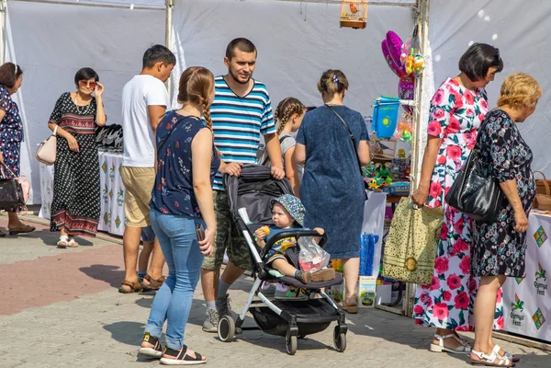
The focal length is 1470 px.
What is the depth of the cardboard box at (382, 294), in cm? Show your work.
Edge pixels: (381, 284), (381, 304)
Physical size ≈ 16.1 cm
Apparent size = 304 − 284 = 20 px
Depth = focal length × physical size / apparent size = 1470 × 16.1 / 20 = 1183.4 cm
